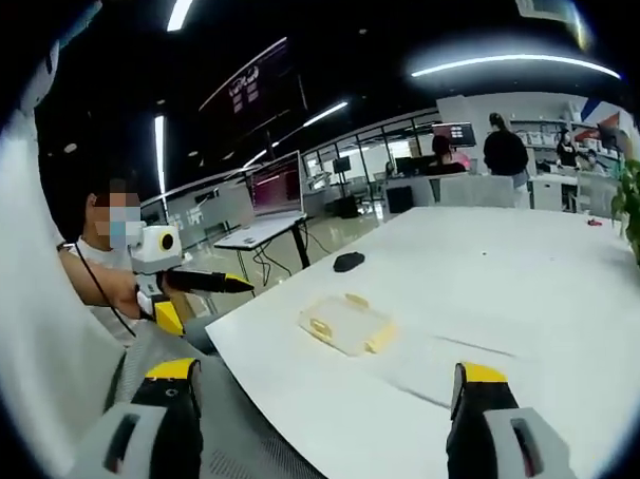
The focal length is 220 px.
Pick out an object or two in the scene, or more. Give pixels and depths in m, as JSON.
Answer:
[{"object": "monitor", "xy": [277, 184], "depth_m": 0.870}, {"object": "container", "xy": [346, 324], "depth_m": 0.387}]

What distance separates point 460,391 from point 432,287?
15.78 inches

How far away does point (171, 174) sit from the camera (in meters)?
4.068

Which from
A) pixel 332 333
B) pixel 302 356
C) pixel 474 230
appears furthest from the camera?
pixel 474 230

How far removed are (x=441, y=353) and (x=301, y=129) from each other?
5.978 meters

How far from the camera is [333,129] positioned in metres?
5.218

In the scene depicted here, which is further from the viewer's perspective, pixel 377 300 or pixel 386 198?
pixel 386 198

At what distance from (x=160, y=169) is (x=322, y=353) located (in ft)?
15.527

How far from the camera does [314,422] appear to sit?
20.5cm

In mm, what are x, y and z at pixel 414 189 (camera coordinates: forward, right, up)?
(4091, 1878, 1028)

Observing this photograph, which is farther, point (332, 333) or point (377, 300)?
point (377, 300)

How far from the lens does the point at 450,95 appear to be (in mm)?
3717

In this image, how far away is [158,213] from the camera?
4.487 metres

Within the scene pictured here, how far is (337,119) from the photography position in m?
5.124

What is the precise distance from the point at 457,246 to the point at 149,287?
723 millimetres

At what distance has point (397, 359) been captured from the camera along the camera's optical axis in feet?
0.904

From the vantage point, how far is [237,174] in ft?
16.807

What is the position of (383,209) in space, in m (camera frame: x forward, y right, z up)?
(4.860, 1.439, 0.693)
